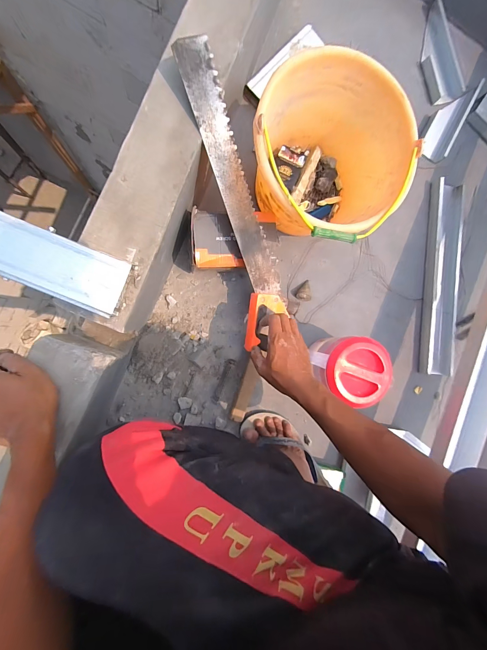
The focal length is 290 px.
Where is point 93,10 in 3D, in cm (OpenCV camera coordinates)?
(-74.0, -154.5, 139.9)

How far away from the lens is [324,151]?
67.0 cm

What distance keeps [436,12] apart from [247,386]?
1097mm

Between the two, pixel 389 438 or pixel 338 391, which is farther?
pixel 338 391

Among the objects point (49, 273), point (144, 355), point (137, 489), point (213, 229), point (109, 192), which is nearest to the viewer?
point (137, 489)

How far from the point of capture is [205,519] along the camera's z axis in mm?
242

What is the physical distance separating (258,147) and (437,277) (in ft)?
1.952

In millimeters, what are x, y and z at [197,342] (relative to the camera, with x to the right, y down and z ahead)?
(-103, 40, 646)

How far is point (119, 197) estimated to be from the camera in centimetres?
42.0

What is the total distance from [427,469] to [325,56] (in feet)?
2.094

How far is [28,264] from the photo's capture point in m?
0.364

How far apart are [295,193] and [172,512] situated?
0.645 meters

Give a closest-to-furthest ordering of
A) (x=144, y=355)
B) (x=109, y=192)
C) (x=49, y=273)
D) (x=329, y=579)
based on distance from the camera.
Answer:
1. (x=329, y=579)
2. (x=49, y=273)
3. (x=109, y=192)
4. (x=144, y=355)

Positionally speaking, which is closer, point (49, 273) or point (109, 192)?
point (49, 273)

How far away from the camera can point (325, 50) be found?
47.4 centimetres

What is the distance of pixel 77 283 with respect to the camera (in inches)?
14.84

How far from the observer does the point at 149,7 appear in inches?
45.09

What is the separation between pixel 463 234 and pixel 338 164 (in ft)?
1.285

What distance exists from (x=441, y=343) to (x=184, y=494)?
786 mm

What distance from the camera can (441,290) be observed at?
2.506 ft

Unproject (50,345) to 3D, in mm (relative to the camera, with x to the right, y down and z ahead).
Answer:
(-277, 29, 411)

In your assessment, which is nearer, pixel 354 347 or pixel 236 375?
pixel 354 347

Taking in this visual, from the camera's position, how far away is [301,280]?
27.81 inches
